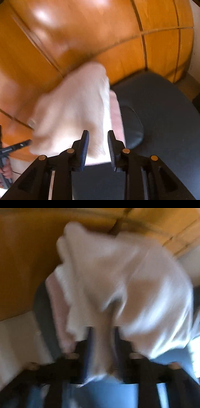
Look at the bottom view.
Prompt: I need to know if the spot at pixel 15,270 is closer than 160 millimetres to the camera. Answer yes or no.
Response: No.

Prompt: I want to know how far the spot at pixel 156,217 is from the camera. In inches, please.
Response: Around 10.8 inches.

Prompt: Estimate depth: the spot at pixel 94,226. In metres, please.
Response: Estimated at 0.244 metres.

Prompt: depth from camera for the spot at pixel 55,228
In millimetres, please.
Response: 197 millimetres, roughly.

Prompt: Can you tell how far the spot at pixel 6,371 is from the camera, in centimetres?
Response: I'd say 53.2 centimetres.

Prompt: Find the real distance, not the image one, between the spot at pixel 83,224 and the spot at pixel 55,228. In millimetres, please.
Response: It's about 57 millimetres.

